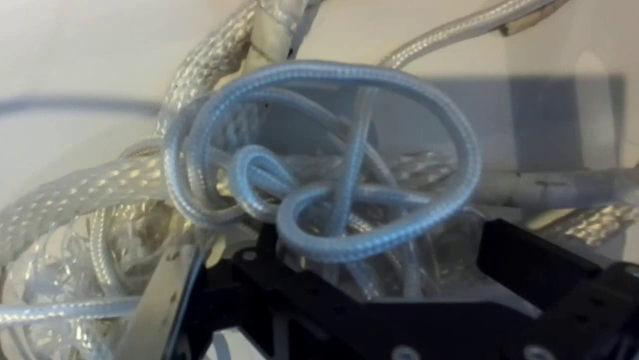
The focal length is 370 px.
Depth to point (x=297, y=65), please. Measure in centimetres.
around 14.2 centimetres
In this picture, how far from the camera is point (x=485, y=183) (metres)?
around 0.159 metres
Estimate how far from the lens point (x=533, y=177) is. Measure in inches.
around 6.2 inches
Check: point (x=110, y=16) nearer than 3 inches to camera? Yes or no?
no
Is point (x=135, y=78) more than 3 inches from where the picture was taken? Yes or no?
yes
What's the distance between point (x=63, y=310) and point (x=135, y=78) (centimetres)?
around 10.3 centimetres
